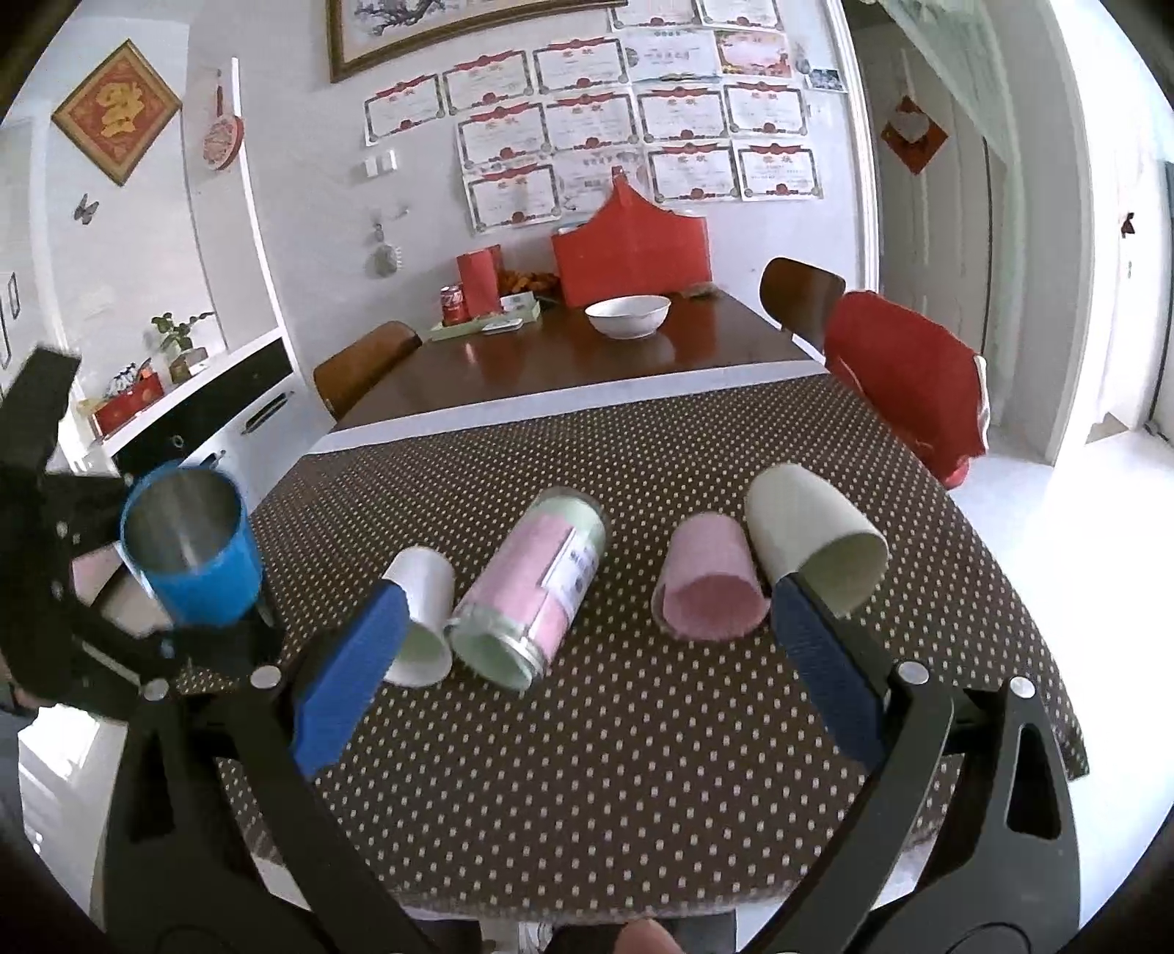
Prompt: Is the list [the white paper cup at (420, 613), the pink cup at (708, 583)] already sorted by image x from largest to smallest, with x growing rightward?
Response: no

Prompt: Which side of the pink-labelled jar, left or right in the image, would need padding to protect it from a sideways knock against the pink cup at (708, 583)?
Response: right

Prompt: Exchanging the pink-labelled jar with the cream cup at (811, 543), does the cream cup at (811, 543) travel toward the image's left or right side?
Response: left

